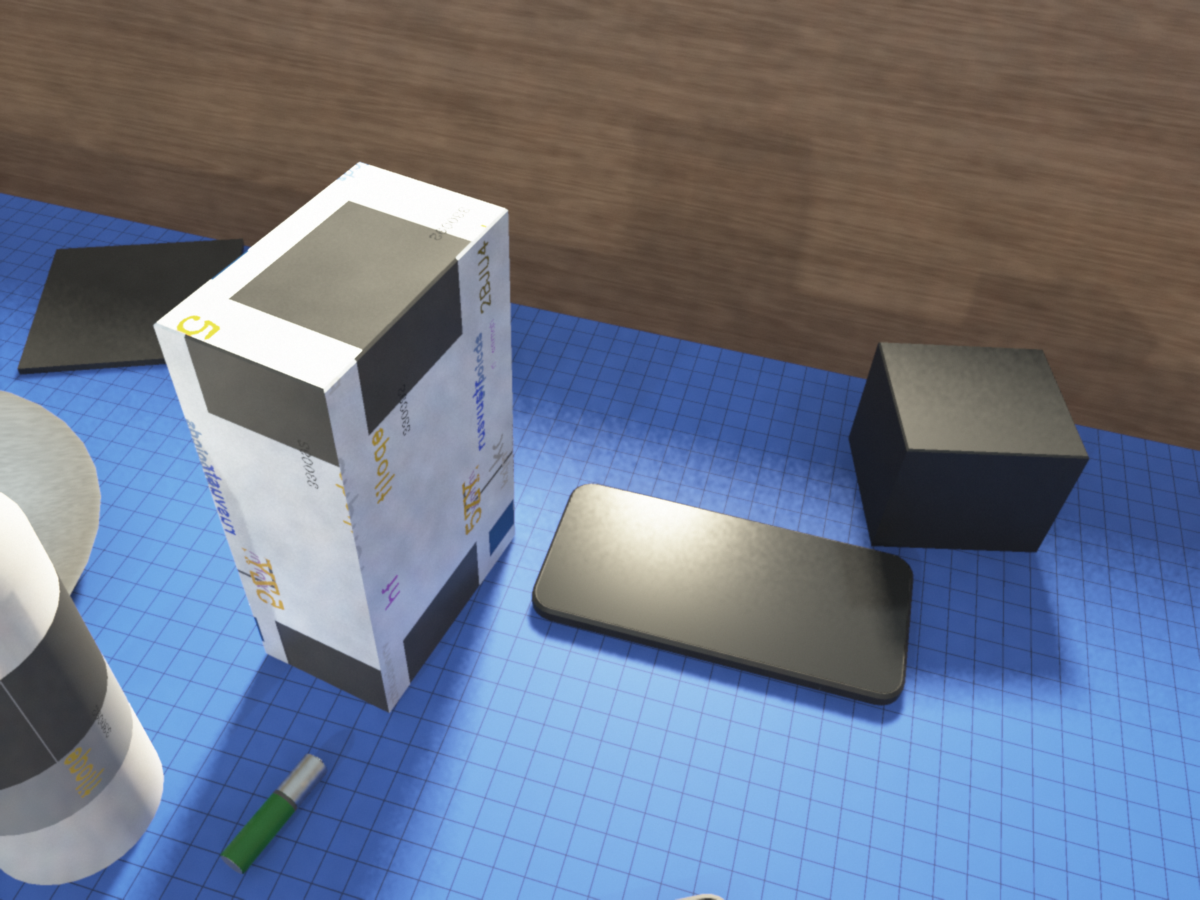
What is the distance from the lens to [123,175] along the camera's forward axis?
84.1 centimetres

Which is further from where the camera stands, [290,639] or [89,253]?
[89,253]

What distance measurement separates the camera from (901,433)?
1.419ft

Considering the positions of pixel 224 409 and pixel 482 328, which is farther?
pixel 482 328

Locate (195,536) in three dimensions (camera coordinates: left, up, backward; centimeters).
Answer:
(17.9, -3.8, -45.7)

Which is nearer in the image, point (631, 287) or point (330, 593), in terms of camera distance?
point (330, 593)

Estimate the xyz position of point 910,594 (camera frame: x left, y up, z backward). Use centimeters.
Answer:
(-13.3, -6.2, -44.4)

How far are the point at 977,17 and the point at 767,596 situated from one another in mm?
365

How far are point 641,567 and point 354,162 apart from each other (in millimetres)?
463

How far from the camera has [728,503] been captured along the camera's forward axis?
1.590 ft

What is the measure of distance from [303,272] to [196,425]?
0.059m

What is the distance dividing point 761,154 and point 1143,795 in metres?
0.441

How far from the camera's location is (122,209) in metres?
0.869

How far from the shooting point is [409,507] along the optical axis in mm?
352

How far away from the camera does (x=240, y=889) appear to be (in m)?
0.354

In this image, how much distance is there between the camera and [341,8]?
68.4cm

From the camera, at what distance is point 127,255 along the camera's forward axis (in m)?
0.588

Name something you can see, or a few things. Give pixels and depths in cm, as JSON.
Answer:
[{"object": "tile", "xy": [116, 302], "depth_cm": 55.9}]
